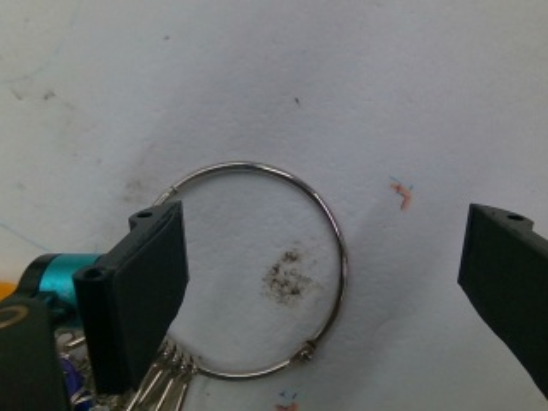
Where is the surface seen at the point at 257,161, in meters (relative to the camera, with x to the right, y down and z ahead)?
(-0.006, -0.017, 0.149)

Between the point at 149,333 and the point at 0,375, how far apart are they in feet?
0.096

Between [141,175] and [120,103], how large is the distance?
0.101 feet

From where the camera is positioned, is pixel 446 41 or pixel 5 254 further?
pixel 5 254

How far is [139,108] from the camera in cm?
15.5

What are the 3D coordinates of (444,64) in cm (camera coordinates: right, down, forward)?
(6.4, -5.3, 13.6)

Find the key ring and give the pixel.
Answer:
(268, 269)

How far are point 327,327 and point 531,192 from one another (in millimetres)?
93

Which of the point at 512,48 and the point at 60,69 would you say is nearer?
the point at 512,48

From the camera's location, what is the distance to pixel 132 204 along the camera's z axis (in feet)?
0.516

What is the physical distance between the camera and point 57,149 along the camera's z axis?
0.161m

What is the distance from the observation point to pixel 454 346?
5.55 inches

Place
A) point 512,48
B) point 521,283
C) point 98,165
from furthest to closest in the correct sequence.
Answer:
point 98,165 → point 512,48 → point 521,283

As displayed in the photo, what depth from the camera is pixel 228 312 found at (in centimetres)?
15.4

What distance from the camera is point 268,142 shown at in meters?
0.148

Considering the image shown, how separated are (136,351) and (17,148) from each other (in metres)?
0.137

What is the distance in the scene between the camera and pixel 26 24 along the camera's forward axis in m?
0.160

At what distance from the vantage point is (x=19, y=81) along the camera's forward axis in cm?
16.2
